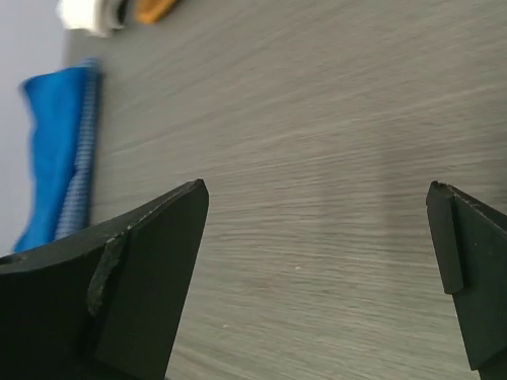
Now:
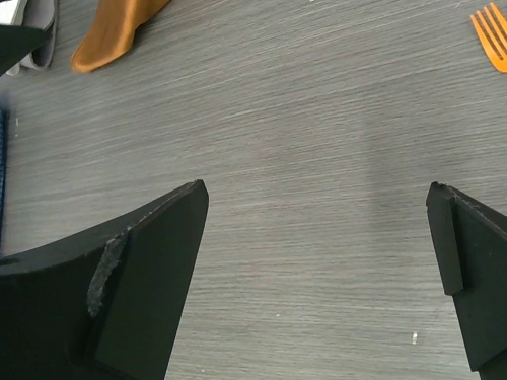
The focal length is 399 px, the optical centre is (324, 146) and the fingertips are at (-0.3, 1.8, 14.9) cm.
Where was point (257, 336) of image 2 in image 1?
[277, 292]
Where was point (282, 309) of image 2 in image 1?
[302, 261]
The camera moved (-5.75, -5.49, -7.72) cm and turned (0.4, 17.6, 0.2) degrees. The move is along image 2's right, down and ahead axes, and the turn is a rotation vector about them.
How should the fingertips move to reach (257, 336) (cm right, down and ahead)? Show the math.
Match in image 1: (277, 292)
Lens distortion: small
With the camera's turn undone = (277, 292) rotated by (-0.4, -17.6, -0.2) degrees = (144, 309)
Disparity in x = 144 - 257 = -113 px
Pixels from centre = 144 - 324 = -180 px
Depth = (focal length × move right - pixels from centre × move ahead) / disparity = (399 × (-5.75) - (-180) × (-7.72)) / (-113) = (-2294.25 - 1389.6) / (-113) = -3683.85 / (-113) = 32.6 cm
Right of the camera ≈ -5.5 cm
Down from the camera ≈ 15.7 cm
From the fingertips = (right, down, depth) - fingertips = (-5.5, 15.7, 32.6) - (-0.3, 1.8, 14.9) = (-5.2, 13.9, 17.7) cm
If I closed now, would that point be between the fingertips? no
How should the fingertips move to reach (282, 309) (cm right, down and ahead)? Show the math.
Match in image 1: (302, 261)
Lens distortion: small
With the camera's turn undone = (302, 261) rotated by (-0.4, -17.6, -0.2) degrees = (173, 272)
Disparity in x = 173 - 282 = -109 px
Pixels from centre = 173 - 324 = -151 px
Depth = (focal length × move right - pixels from centre × move ahead) / disparity = (399 × (-5.75) - (-151) × (-7.72)) / (-109) = (-2294.25 - 1165.72) / (-109) = -3459.97 / (-109) = 31.7 cm
Right of the camera ≈ -3.3 cm
Down from the camera ≈ 13.1 cm
From the fingertips = (right, down, depth) - fingertips = (-3.3, 13.1, 31.7) - (-0.3, 1.8, 14.9) = (-3.0, 11.3, 16.8) cm
If I closed now, would that point be between the fingertips? no
